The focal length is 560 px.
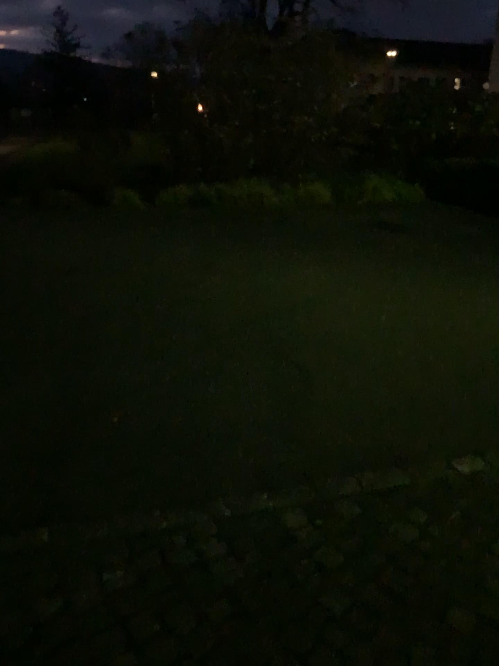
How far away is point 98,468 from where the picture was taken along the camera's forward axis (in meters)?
2.30

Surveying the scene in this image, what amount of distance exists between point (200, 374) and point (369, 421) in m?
0.97

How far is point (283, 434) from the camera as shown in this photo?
257 centimetres

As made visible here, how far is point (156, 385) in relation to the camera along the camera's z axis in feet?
9.80

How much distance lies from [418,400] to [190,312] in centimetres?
178

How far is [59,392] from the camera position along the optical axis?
2.87m

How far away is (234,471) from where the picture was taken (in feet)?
7.61

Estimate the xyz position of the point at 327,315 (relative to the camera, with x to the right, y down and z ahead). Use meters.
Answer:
(0.57, -0.08, 4.00)

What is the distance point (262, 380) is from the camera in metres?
3.07

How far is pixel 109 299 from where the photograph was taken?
4.24 m

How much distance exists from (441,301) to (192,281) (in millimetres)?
2023

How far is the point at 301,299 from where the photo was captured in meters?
4.29

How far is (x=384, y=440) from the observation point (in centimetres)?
254

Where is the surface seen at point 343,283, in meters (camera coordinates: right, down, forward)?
(0.79, -0.35, 4.67)

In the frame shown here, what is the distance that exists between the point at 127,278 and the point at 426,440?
3.02m

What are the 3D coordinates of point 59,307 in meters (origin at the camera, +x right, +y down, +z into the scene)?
(-1.37, -0.14, 4.06)
